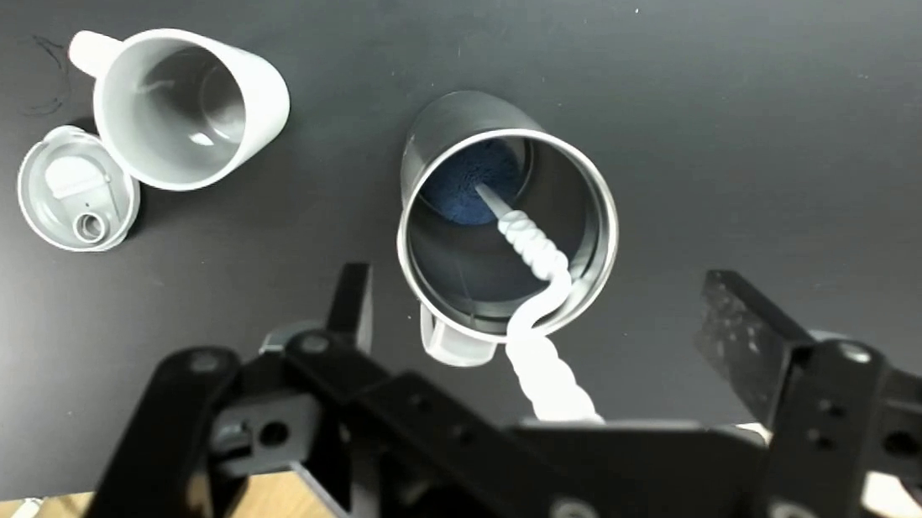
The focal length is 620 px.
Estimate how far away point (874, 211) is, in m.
0.469
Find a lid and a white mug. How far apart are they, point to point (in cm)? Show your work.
Lid: pixel (78, 194), depth ≈ 45.5 cm
White mug: pixel (190, 100), depth ≈ 43.1 cm
Difference across the image ≈ 11.2 cm
Depth difference = 45.5 − 43.1 = 2.4 cm
Total distance = √(difference across the image² + depth difference²) = √(11.2² + 2.4²) = 11.5 cm
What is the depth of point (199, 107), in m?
0.439
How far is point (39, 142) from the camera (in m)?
0.452
